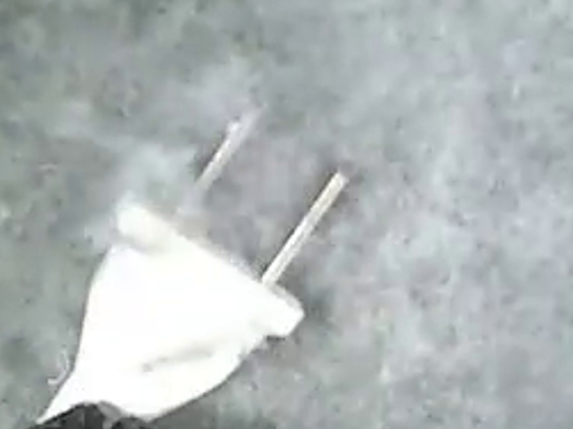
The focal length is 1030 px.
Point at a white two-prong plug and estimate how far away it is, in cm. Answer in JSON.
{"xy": [176, 304], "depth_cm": 12.7}
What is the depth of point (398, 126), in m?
0.124
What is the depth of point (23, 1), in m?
0.122
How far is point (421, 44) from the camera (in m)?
0.123
